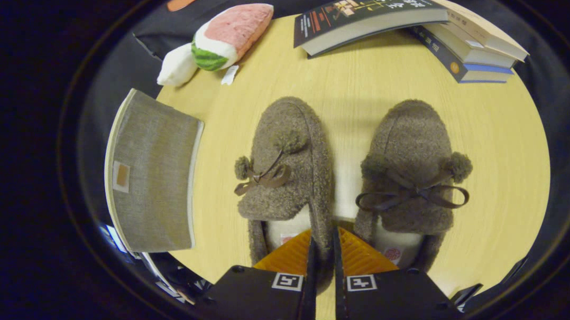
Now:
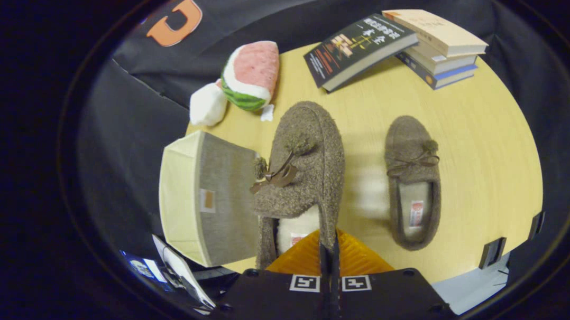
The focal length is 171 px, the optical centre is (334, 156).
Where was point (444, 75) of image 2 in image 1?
[477, 67]
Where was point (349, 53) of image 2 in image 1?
[350, 13]
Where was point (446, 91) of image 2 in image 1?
[473, 89]
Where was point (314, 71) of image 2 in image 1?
[299, 30]
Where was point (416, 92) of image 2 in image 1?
[435, 79]
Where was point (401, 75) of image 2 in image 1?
[415, 55]
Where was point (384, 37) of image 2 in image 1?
[402, 4]
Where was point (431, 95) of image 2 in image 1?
[453, 89]
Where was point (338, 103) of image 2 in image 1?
[319, 72]
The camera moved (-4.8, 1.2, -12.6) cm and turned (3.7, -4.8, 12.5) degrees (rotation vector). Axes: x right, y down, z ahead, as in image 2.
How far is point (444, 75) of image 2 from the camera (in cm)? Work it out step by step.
In image 1: (477, 67)
Lens distortion: too large to triangulate
Depth ~ 27.3 cm
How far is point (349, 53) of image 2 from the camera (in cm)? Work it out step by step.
In image 1: (350, 13)
Lens distortion: too large to triangulate
Depth ~ 31.0 cm
